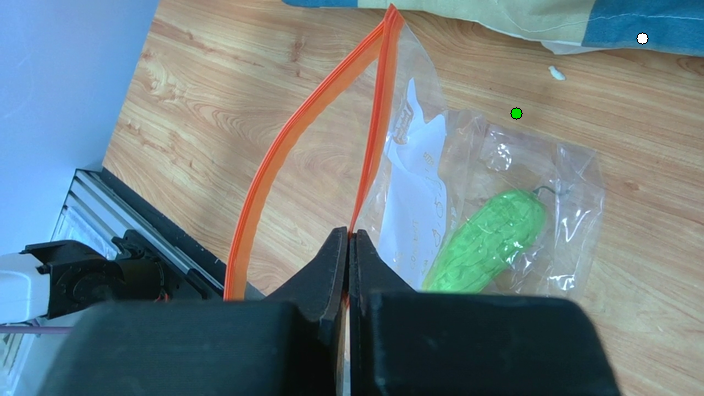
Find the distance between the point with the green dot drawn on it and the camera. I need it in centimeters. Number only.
31.1
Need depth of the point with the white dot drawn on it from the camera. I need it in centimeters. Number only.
21.9
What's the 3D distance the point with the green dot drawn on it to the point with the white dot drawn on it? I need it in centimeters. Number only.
10.1
